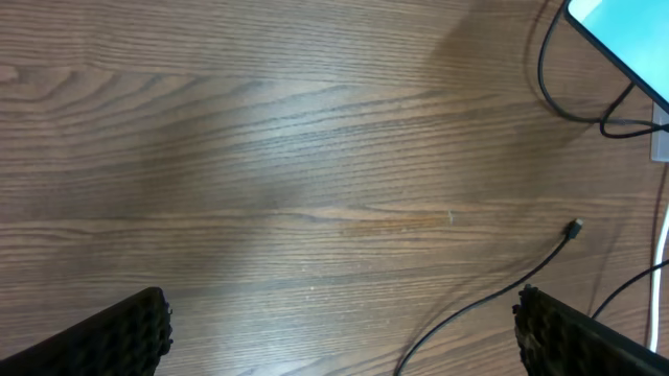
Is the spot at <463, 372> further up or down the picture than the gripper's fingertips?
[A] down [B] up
A
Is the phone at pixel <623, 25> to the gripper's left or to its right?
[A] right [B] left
A
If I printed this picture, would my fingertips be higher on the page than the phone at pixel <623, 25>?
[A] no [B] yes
A
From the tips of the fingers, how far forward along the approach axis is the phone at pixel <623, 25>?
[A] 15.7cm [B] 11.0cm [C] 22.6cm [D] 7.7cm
A
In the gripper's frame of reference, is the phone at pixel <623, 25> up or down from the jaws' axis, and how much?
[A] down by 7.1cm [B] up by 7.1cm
B
